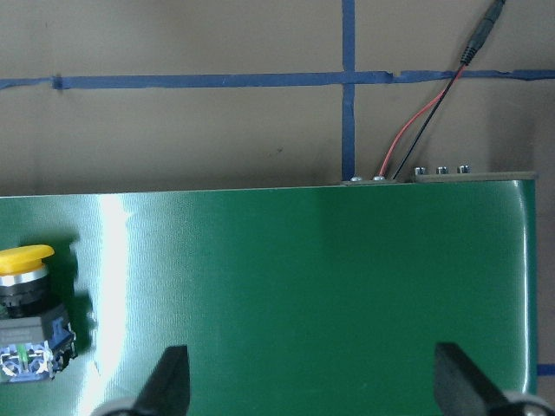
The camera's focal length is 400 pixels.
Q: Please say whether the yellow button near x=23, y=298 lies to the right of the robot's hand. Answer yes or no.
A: no
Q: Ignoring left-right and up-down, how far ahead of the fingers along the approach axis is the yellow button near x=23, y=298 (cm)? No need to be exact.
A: 9
